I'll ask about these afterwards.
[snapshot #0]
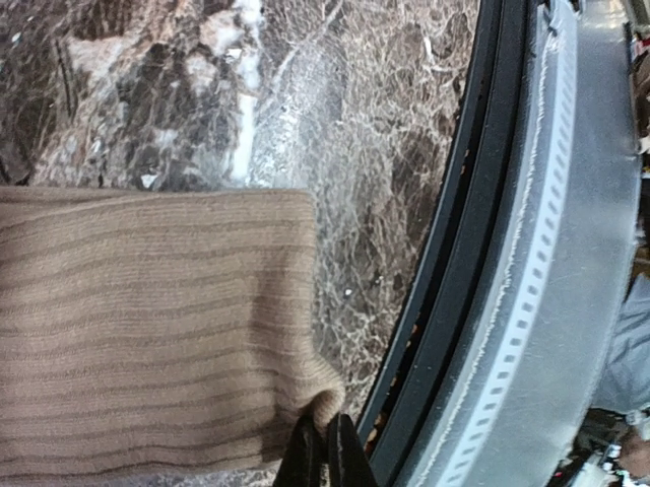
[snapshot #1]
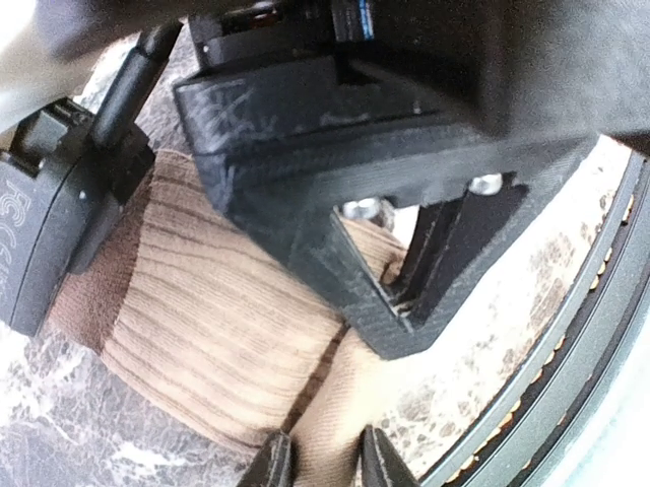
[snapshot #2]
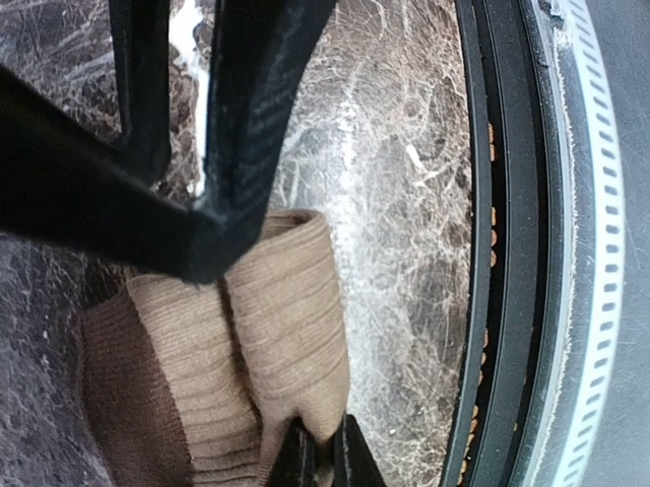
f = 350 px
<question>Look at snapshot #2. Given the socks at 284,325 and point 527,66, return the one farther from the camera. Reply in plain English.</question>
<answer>Farther: point 527,66</answer>
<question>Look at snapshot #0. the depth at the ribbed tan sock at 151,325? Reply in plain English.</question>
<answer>I'd estimate 7.8 cm.</answer>
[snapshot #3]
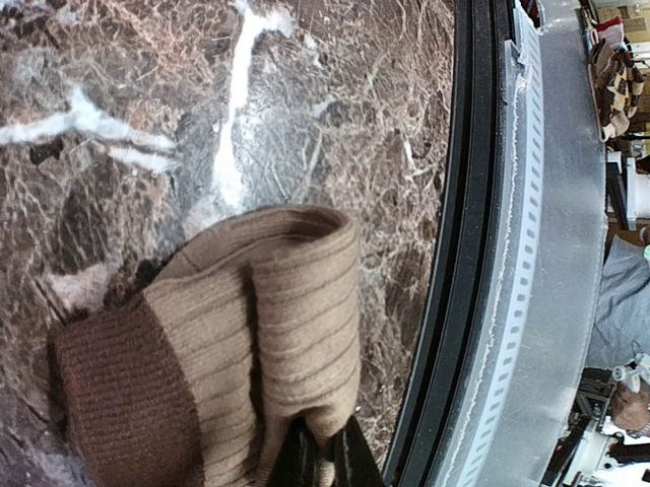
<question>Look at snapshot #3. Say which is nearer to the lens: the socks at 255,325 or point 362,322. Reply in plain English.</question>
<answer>The socks at 255,325 is the nearer one.</answer>
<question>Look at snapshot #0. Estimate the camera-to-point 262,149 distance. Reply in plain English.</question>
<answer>9.4 cm or so.</answer>
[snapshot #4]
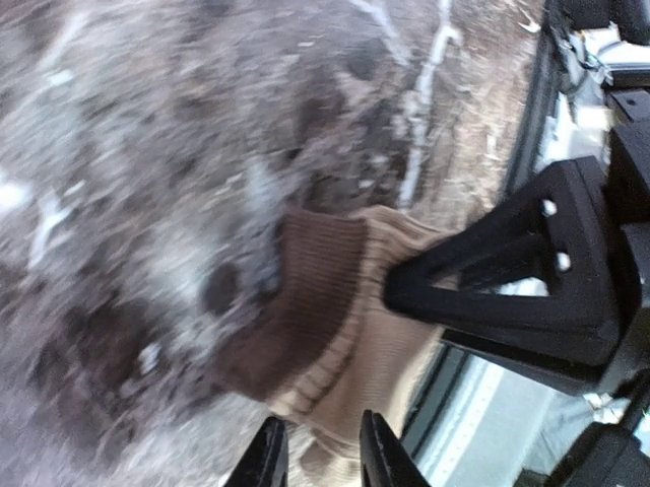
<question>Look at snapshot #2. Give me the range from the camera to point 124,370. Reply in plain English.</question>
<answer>Approximately 8.8 cm.</answer>
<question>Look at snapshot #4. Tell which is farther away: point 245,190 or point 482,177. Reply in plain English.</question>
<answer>Point 482,177, I'd say.</answer>
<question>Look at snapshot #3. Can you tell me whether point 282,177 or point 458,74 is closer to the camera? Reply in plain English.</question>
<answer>I'd say point 282,177.</answer>
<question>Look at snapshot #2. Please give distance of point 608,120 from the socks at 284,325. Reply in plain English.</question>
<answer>It's about 21.8 cm.</answer>
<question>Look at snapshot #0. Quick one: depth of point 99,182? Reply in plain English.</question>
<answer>Somewhere near 7.3 cm.</answer>
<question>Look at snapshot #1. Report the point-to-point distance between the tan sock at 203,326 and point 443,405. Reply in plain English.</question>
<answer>Best guess: 8.7 cm.</answer>
